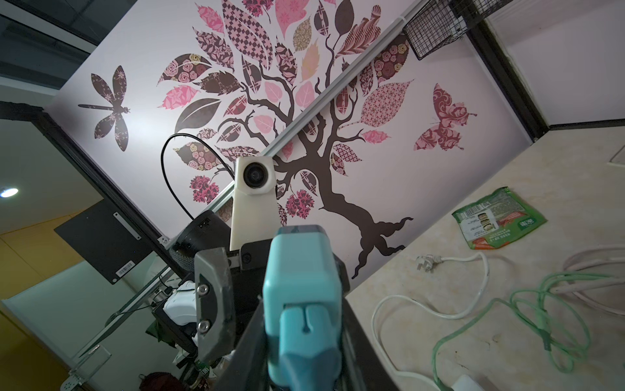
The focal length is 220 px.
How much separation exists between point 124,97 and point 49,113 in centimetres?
22.2

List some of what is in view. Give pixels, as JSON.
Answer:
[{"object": "thick teal cord", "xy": [304, 341]}]

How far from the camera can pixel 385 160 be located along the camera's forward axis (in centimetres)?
64.1

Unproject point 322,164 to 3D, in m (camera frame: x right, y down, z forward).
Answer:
(0.055, -0.059, 0.643)

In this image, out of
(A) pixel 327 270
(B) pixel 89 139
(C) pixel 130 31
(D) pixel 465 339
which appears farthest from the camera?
(B) pixel 89 139

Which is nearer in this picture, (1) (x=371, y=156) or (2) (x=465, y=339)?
(2) (x=465, y=339)

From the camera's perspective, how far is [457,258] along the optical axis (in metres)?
0.459

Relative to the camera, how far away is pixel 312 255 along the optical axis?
8.3 centimetres

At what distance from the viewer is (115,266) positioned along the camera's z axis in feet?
2.352

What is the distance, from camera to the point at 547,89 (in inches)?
21.28

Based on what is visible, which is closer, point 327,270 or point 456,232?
point 327,270

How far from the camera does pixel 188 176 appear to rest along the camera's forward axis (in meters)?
0.646

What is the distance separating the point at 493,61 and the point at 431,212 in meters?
0.407

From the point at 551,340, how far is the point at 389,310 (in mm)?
263

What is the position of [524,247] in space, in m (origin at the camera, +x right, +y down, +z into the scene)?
(0.392, 0.102, 0.388)

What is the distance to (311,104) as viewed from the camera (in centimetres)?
58.9

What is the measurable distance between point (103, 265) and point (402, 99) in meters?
1.033

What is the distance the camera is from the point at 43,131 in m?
0.600
